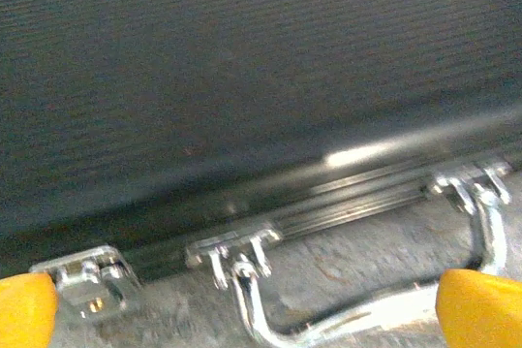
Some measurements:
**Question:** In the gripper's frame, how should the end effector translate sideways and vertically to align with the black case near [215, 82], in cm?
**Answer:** left: 1.0 / up: 3.6

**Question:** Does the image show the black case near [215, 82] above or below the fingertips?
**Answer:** above

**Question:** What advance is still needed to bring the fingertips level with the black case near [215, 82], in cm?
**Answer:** 6.2

